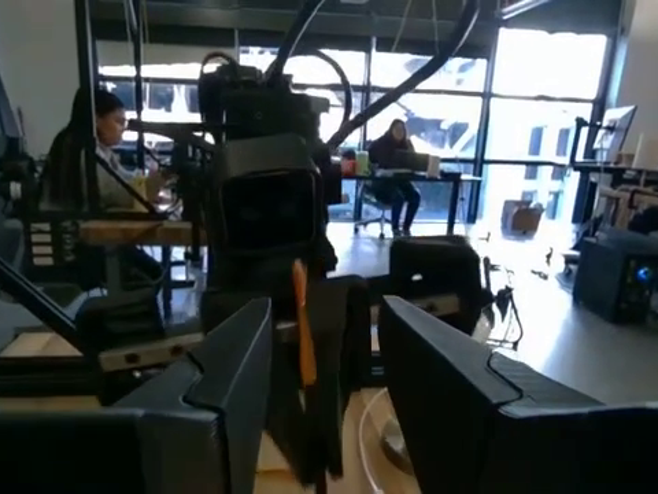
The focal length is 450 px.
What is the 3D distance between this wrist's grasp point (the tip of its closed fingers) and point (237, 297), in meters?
0.091

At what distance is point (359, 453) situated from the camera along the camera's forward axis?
507 millimetres

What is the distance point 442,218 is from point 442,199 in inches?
8.13

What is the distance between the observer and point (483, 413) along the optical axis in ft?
0.218

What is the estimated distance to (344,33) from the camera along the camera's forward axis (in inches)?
179.43

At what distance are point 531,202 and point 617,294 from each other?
1923 mm

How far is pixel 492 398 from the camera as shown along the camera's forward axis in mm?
64

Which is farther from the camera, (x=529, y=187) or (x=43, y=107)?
(x=529, y=187)

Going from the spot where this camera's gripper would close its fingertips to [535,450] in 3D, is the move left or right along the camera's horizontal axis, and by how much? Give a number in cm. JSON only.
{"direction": "right", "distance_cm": 2.3}

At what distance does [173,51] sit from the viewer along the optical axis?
439.6cm

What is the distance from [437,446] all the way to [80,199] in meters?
1.800

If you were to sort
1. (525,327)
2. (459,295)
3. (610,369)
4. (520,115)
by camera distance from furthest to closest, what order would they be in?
(520,115), (525,327), (610,369), (459,295)

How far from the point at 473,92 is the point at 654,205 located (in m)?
2.191

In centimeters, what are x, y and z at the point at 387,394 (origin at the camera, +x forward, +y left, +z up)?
(62.4, -7.9, -20.3)

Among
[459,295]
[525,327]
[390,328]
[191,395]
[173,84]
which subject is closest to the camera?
[191,395]

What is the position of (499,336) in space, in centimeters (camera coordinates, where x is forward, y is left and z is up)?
(279.4, -102.7, -54.4)

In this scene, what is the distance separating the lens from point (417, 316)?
0.316 feet

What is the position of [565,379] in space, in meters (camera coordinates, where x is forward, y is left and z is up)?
(2.425, -1.228, -0.690)

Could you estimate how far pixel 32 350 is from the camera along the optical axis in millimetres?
665

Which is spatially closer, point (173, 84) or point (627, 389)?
point (627, 389)

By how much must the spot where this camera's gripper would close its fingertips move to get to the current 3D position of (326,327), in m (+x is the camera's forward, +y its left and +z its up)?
(0.073, 0.003, -0.015)

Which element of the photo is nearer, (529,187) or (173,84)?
(173,84)

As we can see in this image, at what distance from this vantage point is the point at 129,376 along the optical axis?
0.199m

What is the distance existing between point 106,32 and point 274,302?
445.2 cm

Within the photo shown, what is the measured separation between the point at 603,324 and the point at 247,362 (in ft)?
11.946

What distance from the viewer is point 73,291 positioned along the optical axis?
5.291 ft

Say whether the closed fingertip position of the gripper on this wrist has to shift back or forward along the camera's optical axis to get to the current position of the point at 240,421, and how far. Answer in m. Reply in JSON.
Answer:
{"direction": "back", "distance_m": 0.042}
